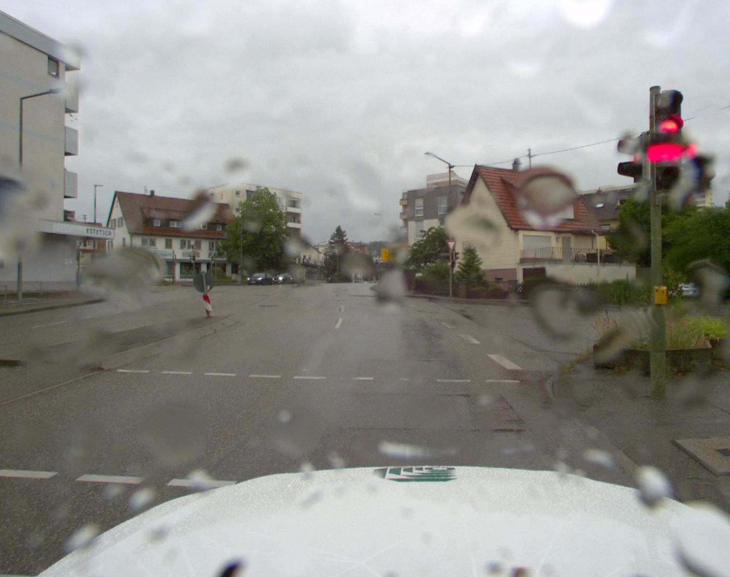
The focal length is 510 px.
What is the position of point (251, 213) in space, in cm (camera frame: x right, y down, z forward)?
(-1593, -1067, 7413)

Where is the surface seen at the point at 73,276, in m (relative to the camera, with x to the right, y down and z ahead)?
(-18.33, -0.78, 34.03)

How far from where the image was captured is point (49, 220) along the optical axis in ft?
106

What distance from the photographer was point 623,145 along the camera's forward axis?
5696 mm

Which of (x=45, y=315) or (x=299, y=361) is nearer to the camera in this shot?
(x=299, y=361)

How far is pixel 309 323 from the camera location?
15.3 meters

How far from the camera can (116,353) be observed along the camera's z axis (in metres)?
9.02

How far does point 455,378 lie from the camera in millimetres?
7443

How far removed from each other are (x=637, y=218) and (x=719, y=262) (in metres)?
11.7

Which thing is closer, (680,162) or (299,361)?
(680,162)

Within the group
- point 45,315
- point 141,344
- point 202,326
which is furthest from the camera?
point 45,315

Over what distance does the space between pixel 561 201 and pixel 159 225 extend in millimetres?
59413

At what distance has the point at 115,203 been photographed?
2991 inches

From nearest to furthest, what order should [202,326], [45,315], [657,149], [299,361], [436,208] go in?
[657,149] → [299,361] → [202,326] → [45,315] → [436,208]

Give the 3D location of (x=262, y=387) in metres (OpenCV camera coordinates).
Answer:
(-1.34, 1.31, 7.05)

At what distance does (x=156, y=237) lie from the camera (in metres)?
74.3

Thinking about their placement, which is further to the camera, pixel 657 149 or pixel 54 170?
pixel 54 170

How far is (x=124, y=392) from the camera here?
22.1 feet

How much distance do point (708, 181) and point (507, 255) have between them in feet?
92.8

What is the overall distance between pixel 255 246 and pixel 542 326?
215 ft

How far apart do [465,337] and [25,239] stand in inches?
1150

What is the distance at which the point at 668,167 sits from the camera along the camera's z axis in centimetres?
530

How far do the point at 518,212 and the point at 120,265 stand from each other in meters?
60.8
